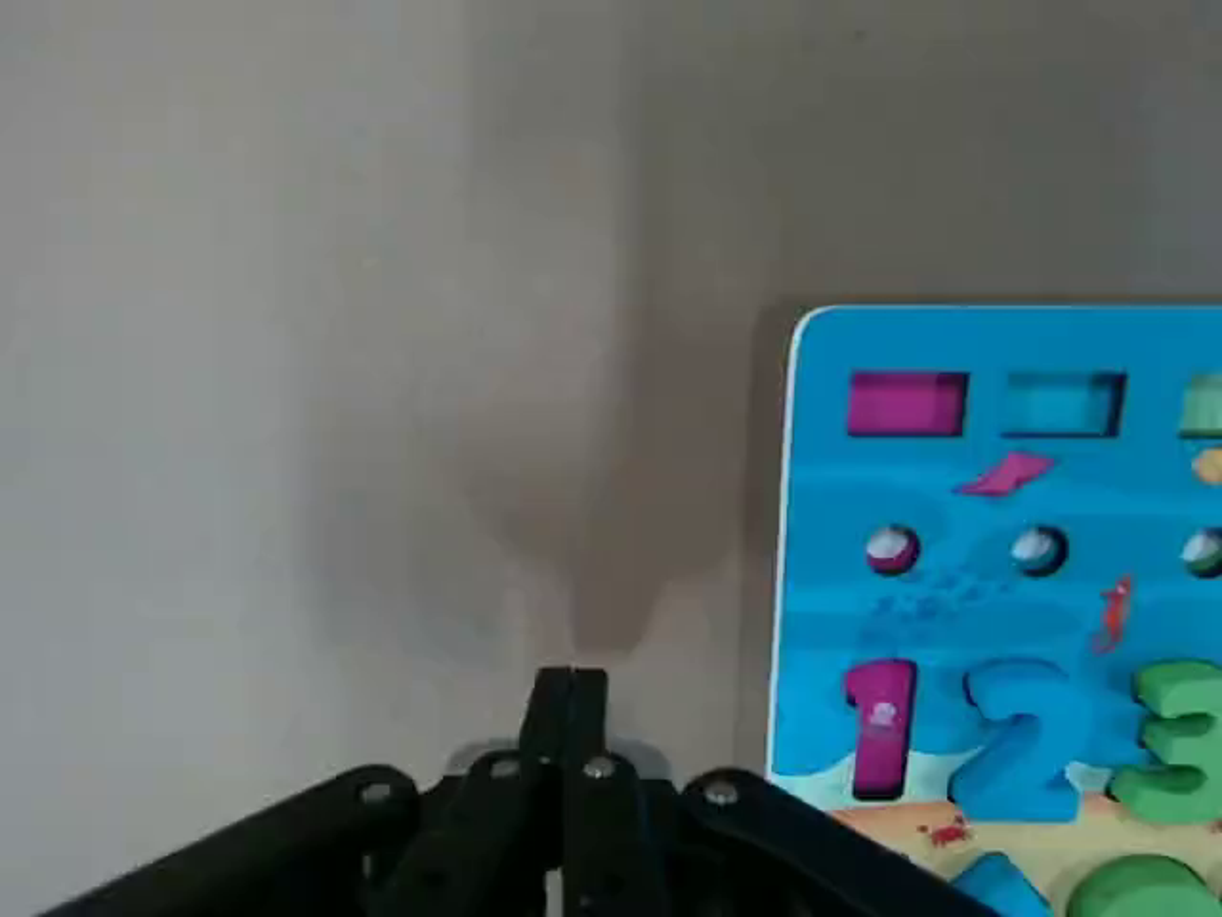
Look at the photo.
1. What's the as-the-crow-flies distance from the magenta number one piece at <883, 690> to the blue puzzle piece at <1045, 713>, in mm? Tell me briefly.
Roughly 36 millimeters.
